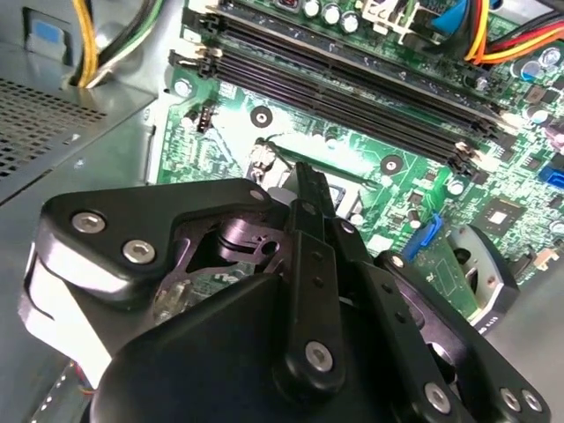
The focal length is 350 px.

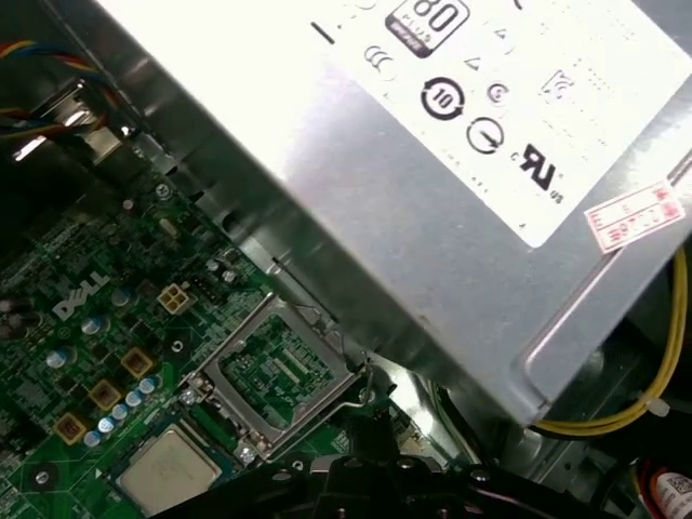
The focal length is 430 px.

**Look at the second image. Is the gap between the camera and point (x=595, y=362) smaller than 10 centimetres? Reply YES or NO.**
NO

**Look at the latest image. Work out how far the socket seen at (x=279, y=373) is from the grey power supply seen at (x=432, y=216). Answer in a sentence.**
Going straight from the socket seen at (x=279, y=373) to the grey power supply seen at (x=432, y=216) covers 15.0 centimetres.

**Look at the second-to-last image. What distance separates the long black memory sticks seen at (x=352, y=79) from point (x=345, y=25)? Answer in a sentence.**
The 3D distance between the long black memory sticks seen at (x=352, y=79) and point (x=345, y=25) comes to 2.5 centimetres.

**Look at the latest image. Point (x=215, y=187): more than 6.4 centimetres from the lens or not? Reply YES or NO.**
YES

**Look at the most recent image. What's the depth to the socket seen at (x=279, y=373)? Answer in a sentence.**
The socket seen at (x=279, y=373) lies at roughly 19.2 centimetres from the camera.

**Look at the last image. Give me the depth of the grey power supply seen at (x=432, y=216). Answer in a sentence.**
Along the camera's viewing axis, the grey power supply seen at (x=432, y=216) is 6.0 centimetres out.

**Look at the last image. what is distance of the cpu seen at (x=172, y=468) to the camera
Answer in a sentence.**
Relative to the camera, the cpu seen at (x=172, y=468) sits at a depth of 18.0 centimetres.

